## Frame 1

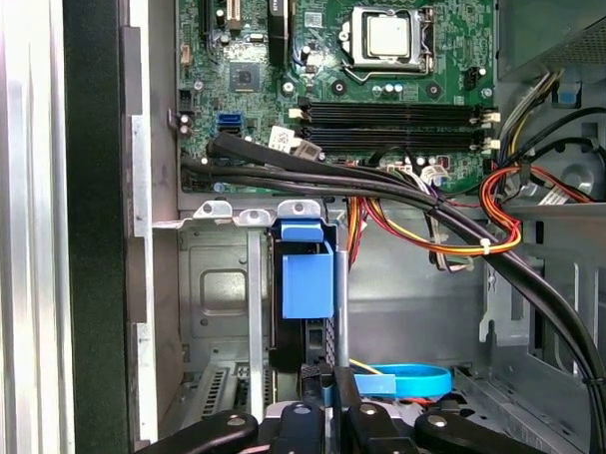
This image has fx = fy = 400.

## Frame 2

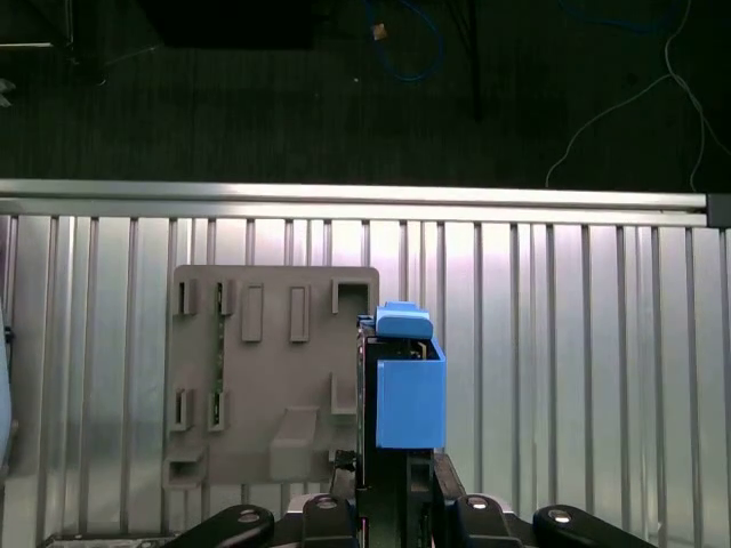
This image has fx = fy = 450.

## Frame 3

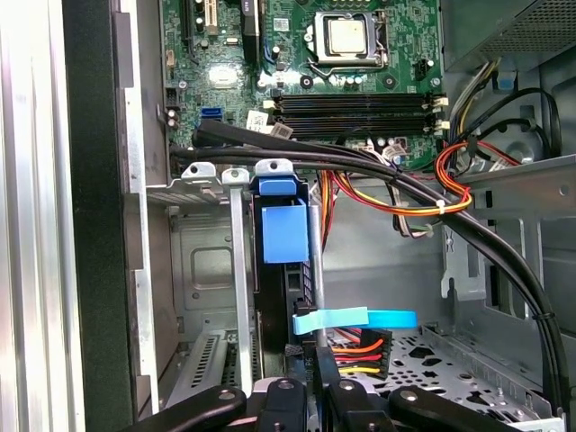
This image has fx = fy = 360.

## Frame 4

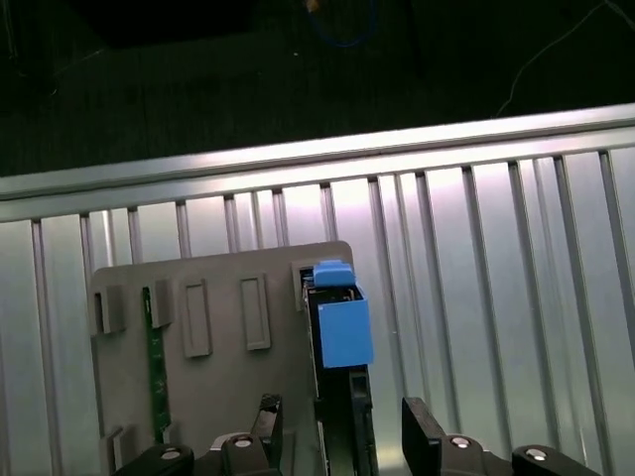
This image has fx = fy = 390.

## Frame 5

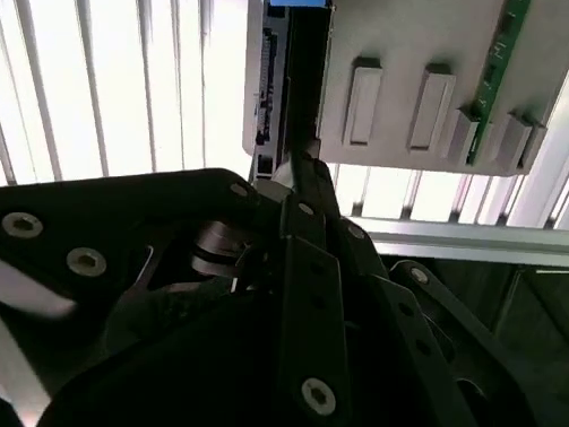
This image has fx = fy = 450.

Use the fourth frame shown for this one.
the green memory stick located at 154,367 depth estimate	286 millimetres
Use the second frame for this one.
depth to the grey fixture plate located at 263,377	449 millimetres
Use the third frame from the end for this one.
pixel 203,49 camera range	301 millimetres
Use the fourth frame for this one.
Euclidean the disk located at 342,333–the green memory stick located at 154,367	190 millimetres
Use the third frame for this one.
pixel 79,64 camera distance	142 millimetres
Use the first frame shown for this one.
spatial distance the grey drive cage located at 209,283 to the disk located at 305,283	171 millimetres
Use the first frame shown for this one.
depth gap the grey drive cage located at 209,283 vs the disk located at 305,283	152 millimetres
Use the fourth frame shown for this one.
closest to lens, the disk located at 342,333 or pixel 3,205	the disk located at 342,333
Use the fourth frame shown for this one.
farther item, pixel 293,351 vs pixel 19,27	pixel 19,27
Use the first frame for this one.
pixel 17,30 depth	298 millimetres
